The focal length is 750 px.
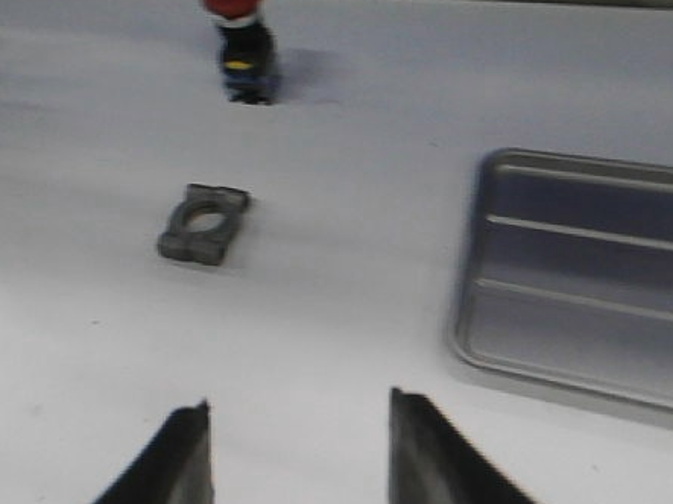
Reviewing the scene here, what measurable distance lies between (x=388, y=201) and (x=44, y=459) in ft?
0.759

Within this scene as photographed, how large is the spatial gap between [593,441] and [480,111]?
0.222 metres

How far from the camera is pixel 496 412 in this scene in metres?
0.355

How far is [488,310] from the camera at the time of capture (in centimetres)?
38.8

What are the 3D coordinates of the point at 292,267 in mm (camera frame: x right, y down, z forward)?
(-25, 9, 416)

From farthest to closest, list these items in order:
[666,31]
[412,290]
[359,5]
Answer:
[359,5] > [666,31] > [412,290]

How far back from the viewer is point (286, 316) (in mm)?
396

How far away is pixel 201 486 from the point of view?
0.330 ft

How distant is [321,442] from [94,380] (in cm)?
12.3

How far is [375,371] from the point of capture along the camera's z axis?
1.223 ft

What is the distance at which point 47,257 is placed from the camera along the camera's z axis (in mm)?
434

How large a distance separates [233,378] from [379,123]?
19.8 centimetres

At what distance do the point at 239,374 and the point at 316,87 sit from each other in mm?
222

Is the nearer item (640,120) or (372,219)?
(372,219)

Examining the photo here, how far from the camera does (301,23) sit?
0.555 m

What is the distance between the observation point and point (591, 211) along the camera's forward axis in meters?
0.421

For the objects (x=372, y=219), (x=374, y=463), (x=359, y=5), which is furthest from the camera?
(x=359, y=5)

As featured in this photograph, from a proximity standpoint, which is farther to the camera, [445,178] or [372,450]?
[445,178]

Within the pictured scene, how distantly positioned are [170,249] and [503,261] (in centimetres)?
18.3

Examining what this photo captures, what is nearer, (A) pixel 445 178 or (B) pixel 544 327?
(B) pixel 544 327

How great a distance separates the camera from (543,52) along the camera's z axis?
510 millimetres

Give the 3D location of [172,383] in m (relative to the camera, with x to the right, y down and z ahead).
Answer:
(-0.083, 0.067, 0.376)

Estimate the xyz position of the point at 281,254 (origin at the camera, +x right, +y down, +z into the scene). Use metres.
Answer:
(-0.031, 0.001, 0.422)
